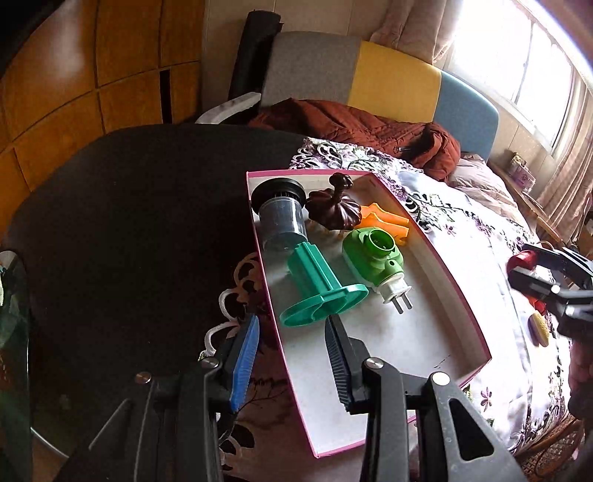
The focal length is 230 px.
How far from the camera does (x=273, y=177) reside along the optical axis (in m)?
0.28

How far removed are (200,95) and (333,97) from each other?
84.9 cm

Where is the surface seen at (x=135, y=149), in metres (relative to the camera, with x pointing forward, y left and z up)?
(0.370, 0.341, 0.238)

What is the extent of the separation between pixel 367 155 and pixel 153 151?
1.428ft

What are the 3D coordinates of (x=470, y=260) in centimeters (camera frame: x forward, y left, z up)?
(27.3, -27.8, -0.2)

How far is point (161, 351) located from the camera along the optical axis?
15.3 centimetres

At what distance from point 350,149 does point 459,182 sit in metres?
0.47

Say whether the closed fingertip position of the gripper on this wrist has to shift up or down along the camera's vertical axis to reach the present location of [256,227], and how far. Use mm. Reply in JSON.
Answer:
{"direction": "up", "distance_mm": 66}

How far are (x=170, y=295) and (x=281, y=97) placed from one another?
964 mm

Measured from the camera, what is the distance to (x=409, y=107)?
708 mm

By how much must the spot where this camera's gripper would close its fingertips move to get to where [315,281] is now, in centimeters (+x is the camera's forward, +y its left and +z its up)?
(3.8, -1.8, 1.8)

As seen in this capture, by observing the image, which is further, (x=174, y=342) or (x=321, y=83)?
(x=321, y=83)

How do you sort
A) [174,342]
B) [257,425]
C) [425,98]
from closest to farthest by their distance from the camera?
[257,425] → [174,342] → [425,98]

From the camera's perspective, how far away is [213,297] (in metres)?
0.19

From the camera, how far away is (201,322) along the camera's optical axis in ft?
0.57

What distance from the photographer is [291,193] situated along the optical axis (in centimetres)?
21.9

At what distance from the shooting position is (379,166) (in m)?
0.40

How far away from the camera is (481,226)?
1.169ft

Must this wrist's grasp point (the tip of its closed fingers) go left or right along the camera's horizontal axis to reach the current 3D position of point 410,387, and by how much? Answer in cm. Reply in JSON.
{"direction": "right", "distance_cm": 4.5}

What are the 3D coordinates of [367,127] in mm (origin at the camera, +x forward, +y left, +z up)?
(665, -264, 457)

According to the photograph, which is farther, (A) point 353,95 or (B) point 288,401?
(A) point 353,95

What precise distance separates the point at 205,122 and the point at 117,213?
0.46 metres

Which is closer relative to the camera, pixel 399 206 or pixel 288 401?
pixel 288 401

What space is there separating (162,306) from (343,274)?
173 mm

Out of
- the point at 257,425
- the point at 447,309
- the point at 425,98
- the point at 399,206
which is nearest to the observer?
the point at 257,425

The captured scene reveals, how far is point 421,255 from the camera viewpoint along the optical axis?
23.9cm

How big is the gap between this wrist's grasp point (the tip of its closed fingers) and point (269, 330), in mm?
54
